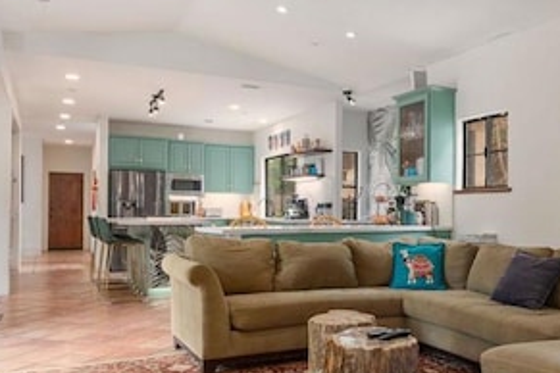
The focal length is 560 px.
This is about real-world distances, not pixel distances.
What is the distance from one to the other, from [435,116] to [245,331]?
3.22 meters

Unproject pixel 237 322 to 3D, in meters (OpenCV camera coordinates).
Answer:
(-0.26, 0.89, 3.67)

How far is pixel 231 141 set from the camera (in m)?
11.1

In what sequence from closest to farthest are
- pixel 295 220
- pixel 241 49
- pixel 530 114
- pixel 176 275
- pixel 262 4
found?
1. pixel 176 275
2. pixel 530 114
3. pixel 262 4
4. pixel 241 49
5. pixel 295 220

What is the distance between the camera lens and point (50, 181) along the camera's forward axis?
46.9ft

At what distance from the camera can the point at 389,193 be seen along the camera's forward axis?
746cm

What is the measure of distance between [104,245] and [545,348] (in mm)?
7179

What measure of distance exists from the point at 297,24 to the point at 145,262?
11.4 ft

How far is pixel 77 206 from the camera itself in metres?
14.5

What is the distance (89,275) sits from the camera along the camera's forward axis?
9.12 metres

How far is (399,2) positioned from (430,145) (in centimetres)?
149

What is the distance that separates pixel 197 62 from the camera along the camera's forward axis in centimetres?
686

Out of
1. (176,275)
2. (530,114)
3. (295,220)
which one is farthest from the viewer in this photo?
(295,220)

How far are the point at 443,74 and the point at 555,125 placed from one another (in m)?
1.69

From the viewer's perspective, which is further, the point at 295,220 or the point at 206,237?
the point at 295,220

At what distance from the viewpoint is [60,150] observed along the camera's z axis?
14.4 meters

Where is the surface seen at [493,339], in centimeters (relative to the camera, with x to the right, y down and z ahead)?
(127, 91, 312)

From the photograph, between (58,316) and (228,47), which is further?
(228,47)

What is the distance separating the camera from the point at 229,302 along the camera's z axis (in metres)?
3.75

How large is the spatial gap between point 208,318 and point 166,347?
1022mm

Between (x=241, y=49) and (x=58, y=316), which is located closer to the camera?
(x=58, y=316)

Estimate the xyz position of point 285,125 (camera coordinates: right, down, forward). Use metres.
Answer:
(0.14, -1.01, 9.62)

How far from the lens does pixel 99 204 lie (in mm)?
10352
